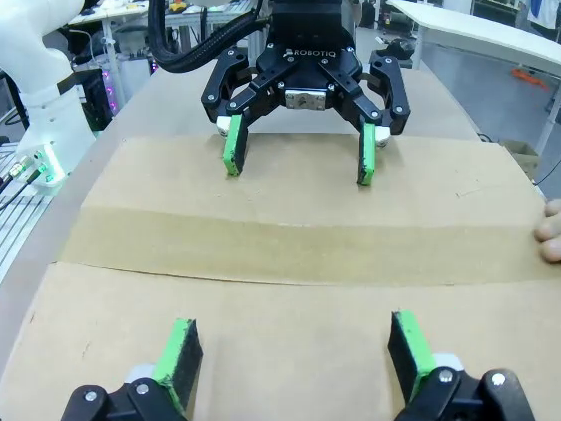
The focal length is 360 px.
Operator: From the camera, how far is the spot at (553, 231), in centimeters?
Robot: 19.5 centimeters
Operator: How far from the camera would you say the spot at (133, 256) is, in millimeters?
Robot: 175 millimeters
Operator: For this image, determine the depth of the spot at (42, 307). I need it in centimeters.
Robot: 14.6 centimeters
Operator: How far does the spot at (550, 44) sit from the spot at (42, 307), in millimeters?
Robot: 2163 millimeters
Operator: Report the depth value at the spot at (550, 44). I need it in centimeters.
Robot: 136.9 centimeters
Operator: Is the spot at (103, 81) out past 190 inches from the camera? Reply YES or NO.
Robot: NO
